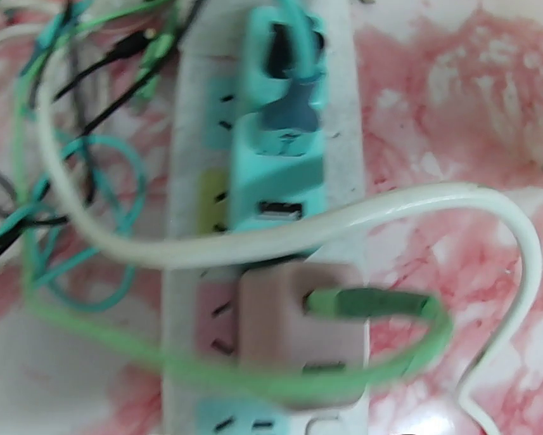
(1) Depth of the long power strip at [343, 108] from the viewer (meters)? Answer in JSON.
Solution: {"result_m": 0.178}
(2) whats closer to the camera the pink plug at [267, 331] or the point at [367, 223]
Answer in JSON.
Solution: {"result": "point at [367, 223]"}
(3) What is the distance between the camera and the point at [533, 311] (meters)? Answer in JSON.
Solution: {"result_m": 0.209}
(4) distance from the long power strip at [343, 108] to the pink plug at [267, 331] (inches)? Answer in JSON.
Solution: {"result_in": 4.2}
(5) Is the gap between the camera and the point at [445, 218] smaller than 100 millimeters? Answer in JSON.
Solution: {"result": false}
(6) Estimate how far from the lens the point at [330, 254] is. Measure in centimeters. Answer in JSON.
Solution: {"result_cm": 16.1}
